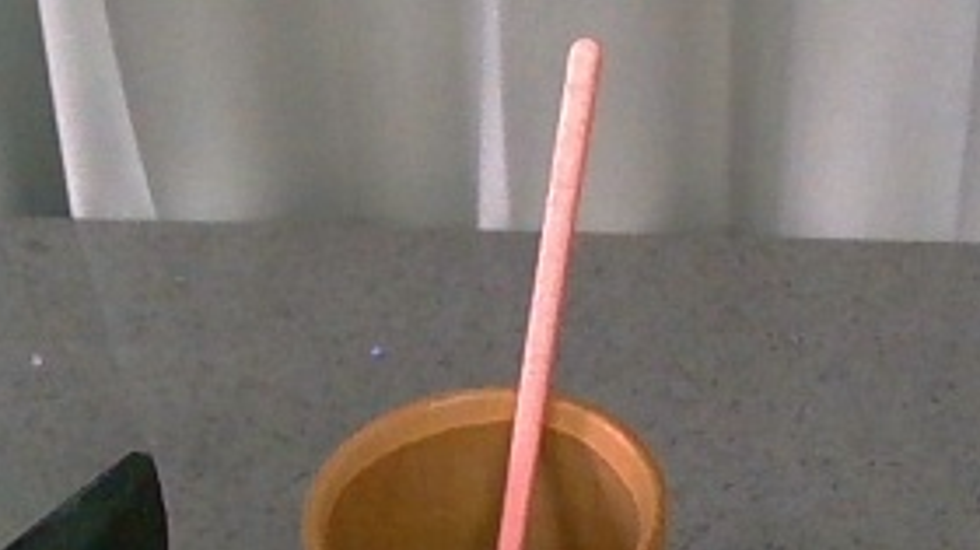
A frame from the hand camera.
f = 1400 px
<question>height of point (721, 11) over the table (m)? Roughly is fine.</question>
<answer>0.11 metres</answer>
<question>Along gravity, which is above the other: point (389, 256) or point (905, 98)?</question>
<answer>point (905, 98)</answer>
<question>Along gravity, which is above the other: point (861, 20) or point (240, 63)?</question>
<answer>point (861, 20)</answer>
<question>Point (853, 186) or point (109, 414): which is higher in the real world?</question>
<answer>point (853, 186)</answer>
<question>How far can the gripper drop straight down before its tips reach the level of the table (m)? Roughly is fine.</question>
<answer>0.28 metres</answer>
